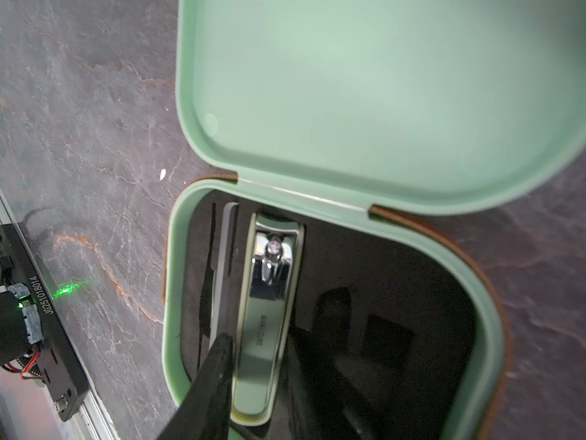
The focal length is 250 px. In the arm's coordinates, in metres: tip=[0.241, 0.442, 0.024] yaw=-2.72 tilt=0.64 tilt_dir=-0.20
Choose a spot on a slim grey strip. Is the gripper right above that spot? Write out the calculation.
Slim grey strip: pixel (223, 259)
Going straight down, the gripper lands at: (261, 354)
Gap right in the image: about -0.021 m
Gap up in the image: about 0.032 m
Image right, in the arm's axes = (cos(yaw), sin(yaw)) = (cos(-2.72), sin(-2.72)) = (-0.912, -0.409)
Image up, in the arm's axes = (-sin(yaw), cos(yaw)) = (0.409, -0.912)
Move = gap right * image right + gap up * image up = -0.021 * (-0.912, -0.409) + 0.032 * (0.409, -0.912) = (0.032, -0.021) m
New position = tip + move = (0.241, 0.442) + (0.032, -0.021) = (0.273, 0.421) m
Distance to move = sqrt(0.032^2 + (-0.021)^2) = 0.038 m
Lined up (within 0.02 m)? 0.038 >= 0.02, so no
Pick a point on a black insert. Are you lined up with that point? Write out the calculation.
Black insert: pixel (390, 267)
Going straight down, the gripper lands at: (261, 354)
Gap right in the image: about 0.041 m
Gap up in the image: about 0.038 m
Image right, in the arm's axes = (cos(yaw), sin(yaw)) = (cos(-2.72), sin(-2.72)) = (-0.912, -0.409)
Image up, in the arm's axes = (-sin(yaw), cos(yaw)) = (0.409, -0.912)
Move = gap right * image right + gap up * image up = 0.041 * (-0.912, -0.409) + 0.038 * (0.409, -0.912) = (-0.022, -0.051) m
New position = tip + move = (0.241, 0.442) + (-0.022, -0.051) = (0.219, 0.391) m
Distance to move = sqrt((-0.022)^2 + (-0.051)^2) = 0.056 m
Lined up (within 0.02 m)? 0.056 >= 0.02, so no
